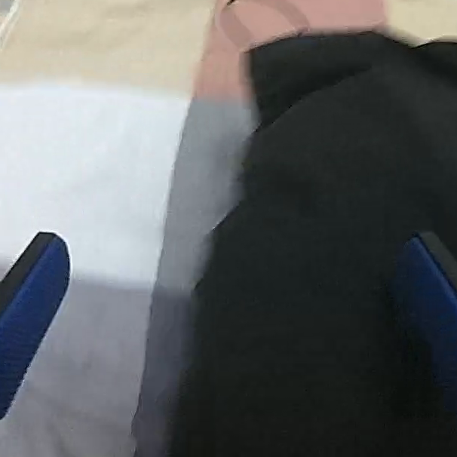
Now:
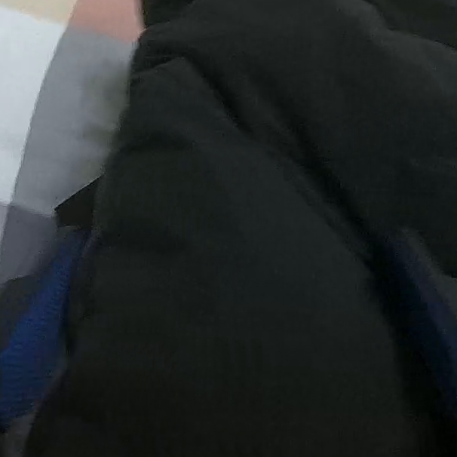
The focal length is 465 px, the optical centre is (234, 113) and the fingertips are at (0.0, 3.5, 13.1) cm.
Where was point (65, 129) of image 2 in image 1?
[200, 206]
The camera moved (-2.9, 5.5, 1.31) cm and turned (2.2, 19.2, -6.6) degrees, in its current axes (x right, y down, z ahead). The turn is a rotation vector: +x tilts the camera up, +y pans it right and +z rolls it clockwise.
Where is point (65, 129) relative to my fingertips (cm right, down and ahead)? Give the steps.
Match in image 1: (200, 206)
Lens distortion: small
Corrected for the turn = (200, 206) rotated by (-2.2, -19.2, 6.6) degrees = (19, 220)
Parallax in y = 220 - 129 = 91 px
Pixels from centre = 220 - 113 = 107 px
Depth = (focal length * move down - pixels from centre * move ahead) / parallax = (465 * 5.5 - 107 * 1.31) / 91 = (2557.5 - 140.17) / 91 = 2417.33 / 91 = 26.6 cm
Right of the camera: about -10.1 cm
Down from the camera: about 0.9 cm
Offset = (right, down, depth) - fingertips = (-10.1, 0.9, 26.6) - (0.0, 3.5, 13.1) = (-10.1, -2.6, 13.5) cm
Between the fingers? no
